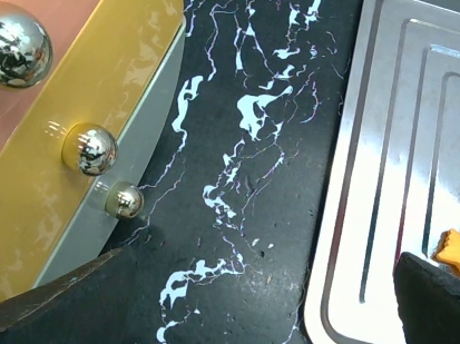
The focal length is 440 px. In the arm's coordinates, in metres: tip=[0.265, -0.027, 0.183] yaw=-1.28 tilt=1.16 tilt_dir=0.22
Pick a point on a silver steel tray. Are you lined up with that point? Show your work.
Silver steel tray: at (458, 65)
Where the gripper would land if lowered vertically: (230, 299)
Gap right in the picture ≈ 0.196 m
Gap up in the picture ≈ 0.206 m
Picture right, in the arm's axes = (cos(yaw), sin(yaw)) = (cos(-1.28), sin(-1.28)) = (0.287, -0.958)
Picture up, in the arm's axes = (-sin(yaw), cos(yaw)) = (0.958, 0.287)
Move = gap right × picture right + gap up × picture up = 0.196 × (0.287, -0.958) + 0.206 × (0.958, 0.287) = (0.254, -0.129) m
New position = tip + move = (0.265, -0.027) + (0.254, -0.129) = (0.519, -0.156) m
Distance to move = √(0.254² + (-0.129)²) = 0.285 m
Lined up (within 0.02 m)? 0.285 ≥ 0.02, so no
